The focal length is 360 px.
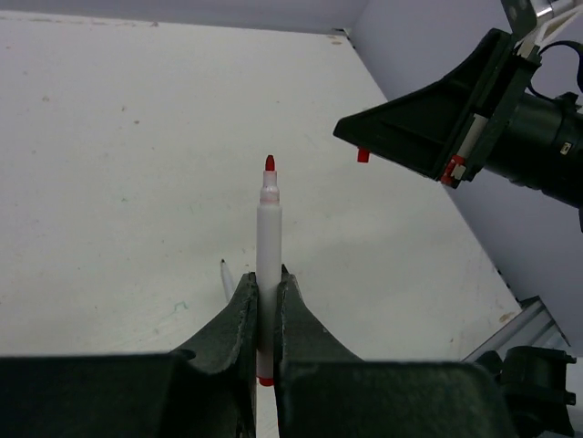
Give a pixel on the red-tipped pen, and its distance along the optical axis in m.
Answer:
[269, 233], 0.122 m

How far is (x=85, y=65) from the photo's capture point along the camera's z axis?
0.492 m

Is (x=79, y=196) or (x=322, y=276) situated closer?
(x=79, y=196)

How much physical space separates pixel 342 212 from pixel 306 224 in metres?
0.073

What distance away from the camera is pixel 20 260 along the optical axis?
0.355m

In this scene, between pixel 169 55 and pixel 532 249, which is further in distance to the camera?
pixel 532 249

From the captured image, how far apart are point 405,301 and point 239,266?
263 mm

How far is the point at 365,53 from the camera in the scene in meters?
0.848

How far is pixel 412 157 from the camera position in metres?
0.251

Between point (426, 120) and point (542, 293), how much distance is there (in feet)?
1.952

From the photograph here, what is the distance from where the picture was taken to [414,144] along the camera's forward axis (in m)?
0.250

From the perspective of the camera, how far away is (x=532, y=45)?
0.694 ft

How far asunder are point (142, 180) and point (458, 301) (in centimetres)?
51.9

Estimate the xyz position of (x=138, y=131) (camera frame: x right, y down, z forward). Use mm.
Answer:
(-215, -122, 480)

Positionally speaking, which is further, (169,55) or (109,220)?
(169,55)

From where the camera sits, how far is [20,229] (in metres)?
0.368

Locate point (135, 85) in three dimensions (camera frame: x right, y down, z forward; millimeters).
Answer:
(-236, -198, 512)

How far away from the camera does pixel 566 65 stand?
553 mm
